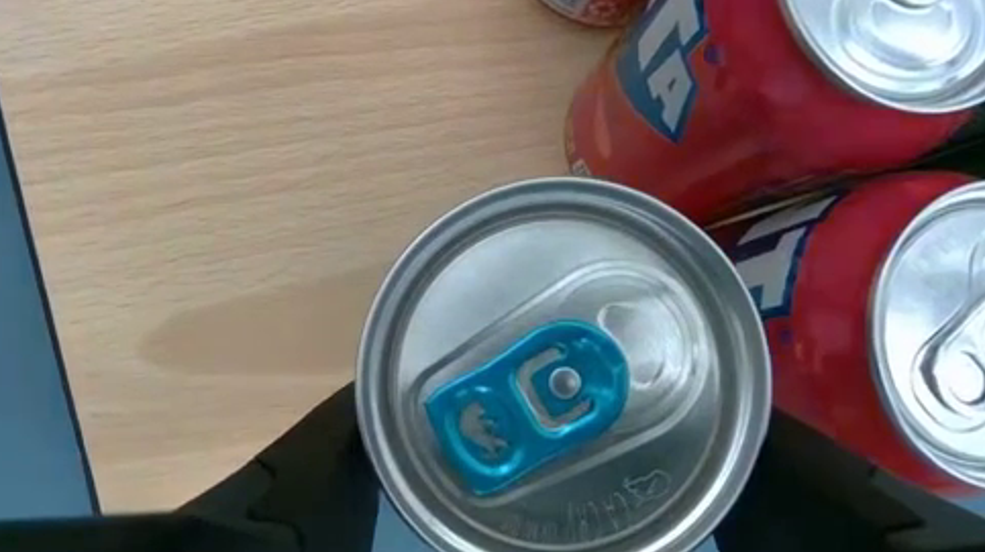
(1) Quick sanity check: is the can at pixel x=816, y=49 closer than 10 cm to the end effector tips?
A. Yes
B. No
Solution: A.
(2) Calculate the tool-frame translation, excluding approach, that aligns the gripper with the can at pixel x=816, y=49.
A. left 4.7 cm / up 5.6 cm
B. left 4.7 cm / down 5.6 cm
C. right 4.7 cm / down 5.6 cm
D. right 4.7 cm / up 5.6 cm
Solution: D.
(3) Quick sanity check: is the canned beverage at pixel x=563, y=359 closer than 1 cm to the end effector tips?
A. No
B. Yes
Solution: A.
